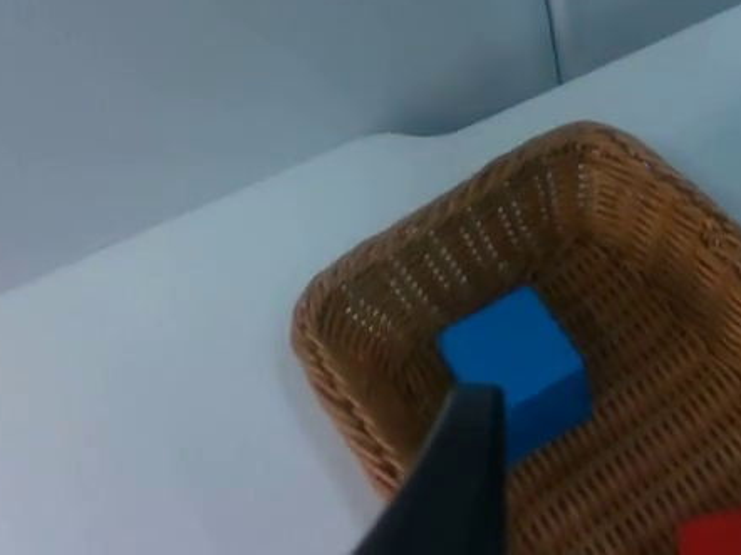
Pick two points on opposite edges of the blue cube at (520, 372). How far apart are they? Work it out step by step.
Actual size ≈ 6.8 cm
Edges: (482, 310), (559, 434)
Size in pixels = √((559 − 482)² + (434 − 310)²) = 146 px
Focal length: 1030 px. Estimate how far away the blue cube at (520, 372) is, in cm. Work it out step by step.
Distance = focal length × actual size / size in pixels = 1030 × 6.8 / 146 = 48.0 cm
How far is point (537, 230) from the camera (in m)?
0.538
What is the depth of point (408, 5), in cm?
57.9
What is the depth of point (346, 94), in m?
0.605
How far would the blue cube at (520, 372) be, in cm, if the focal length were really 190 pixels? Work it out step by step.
Distance = focal length × actual size / size in pixels = 190 × 6.8 / 146 = 8.8 cm
